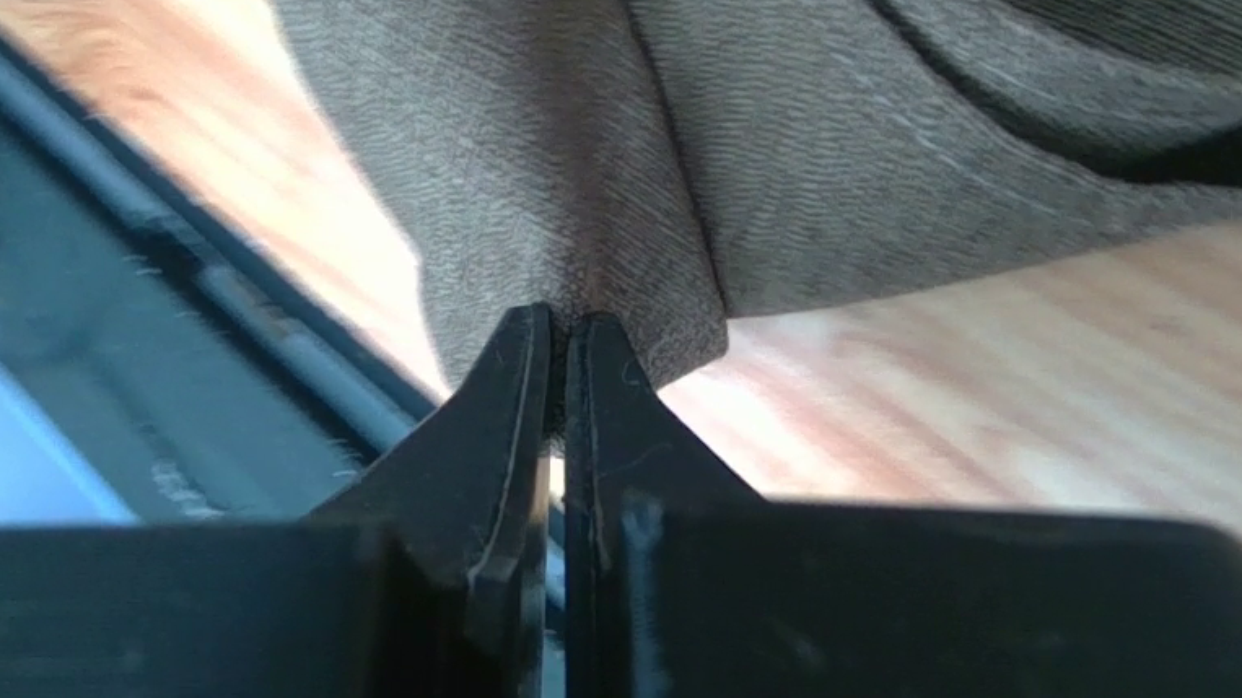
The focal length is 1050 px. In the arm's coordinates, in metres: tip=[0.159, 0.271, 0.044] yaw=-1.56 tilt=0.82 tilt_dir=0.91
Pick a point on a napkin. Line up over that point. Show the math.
Napkin: pixel (557, 69)
Going straight down, the gripper lands at: (680, 253)
Offset right in the picture ≈ -0.007 m
Offset up in the picture ≈ 0.035 m
Picture right, in the arm's axes = (cos(yaw), sin(yaw)) = (cos(-1.56), sin(-1.56)) = (0.011, -1.000)
Picture up, in the arm's axes = (-sin(yaw), cos(yaw)) = (1.000, 0.011)
Move = offset right × picture right + offset up × picture up = -0.007 × (0.011, -1.000) + 0.035 × (1.000, 0.011) = (0.035, 0.007) m
Target = tip + move = (0.159, 0.271) + (0.035, 0.007) = (0.194, 0.278) m
Length of the move = √(0.035² + 0.007²) = 0.036 m
Lined up before the move (within 0.02 m)? 0.036 ≥ 0.02, so no
